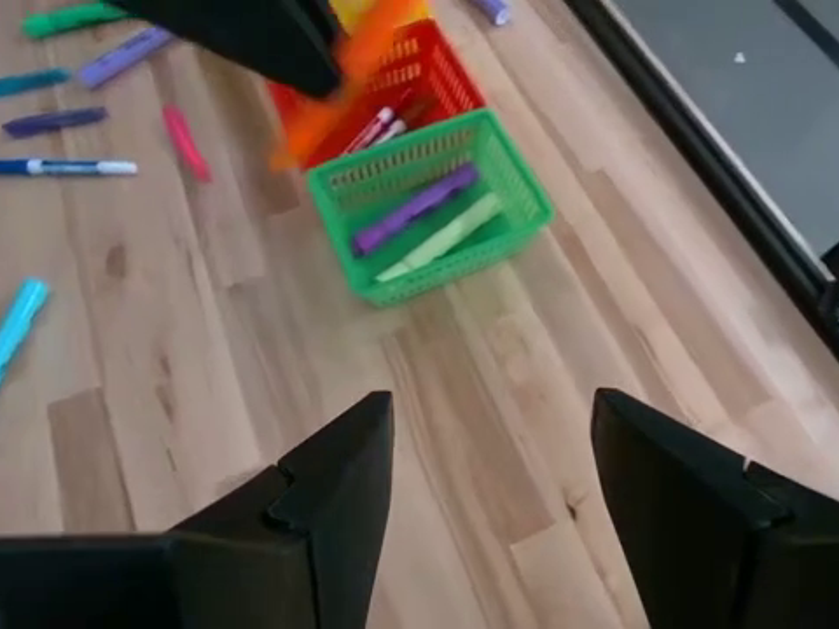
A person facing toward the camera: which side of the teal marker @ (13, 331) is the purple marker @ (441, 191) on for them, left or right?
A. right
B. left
B.
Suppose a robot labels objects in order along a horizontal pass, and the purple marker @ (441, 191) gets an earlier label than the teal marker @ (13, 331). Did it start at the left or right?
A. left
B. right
B.
